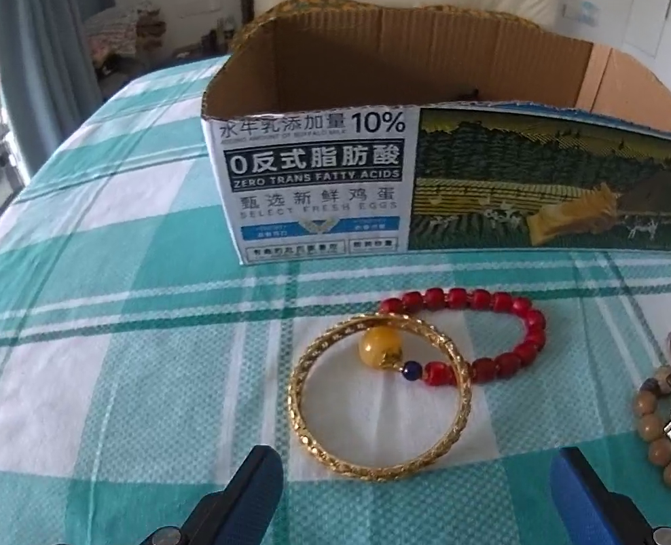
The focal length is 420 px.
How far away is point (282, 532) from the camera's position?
116 mm

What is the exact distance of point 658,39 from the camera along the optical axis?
1.72m

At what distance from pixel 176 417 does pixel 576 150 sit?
0.680ft

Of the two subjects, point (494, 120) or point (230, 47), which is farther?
point (230, 47)

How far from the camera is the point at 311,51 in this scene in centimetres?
31.3

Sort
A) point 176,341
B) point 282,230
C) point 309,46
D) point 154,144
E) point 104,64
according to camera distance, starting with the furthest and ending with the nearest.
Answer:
point 104,64, point 154,144, point 309,46, point 282,230, point 176,341

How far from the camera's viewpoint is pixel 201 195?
270mm

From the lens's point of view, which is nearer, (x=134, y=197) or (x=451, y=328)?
(x=451, y=328)

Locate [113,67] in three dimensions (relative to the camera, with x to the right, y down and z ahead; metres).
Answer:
(-1.153, -1.060, 1.720)

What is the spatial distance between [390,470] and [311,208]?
118 millimetres

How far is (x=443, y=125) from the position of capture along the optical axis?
0.532 feet

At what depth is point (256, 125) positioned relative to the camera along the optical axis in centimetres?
16.3

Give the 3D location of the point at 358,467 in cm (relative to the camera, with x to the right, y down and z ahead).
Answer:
(0.6, 6.4, 12.7)

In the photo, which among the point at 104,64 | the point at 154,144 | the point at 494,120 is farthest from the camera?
the point at 104,64

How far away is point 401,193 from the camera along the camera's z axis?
7.36 inches

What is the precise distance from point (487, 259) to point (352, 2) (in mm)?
2122

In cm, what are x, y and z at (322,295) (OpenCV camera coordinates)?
(-0.6, 1.1, 19.4)

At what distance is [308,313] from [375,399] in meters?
0.05

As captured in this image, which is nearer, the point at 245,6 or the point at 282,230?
the point at 282,230

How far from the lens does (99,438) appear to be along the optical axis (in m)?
0.15

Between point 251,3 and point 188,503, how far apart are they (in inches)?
95.44

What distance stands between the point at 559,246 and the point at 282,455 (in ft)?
0.58

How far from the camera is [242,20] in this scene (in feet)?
6.61
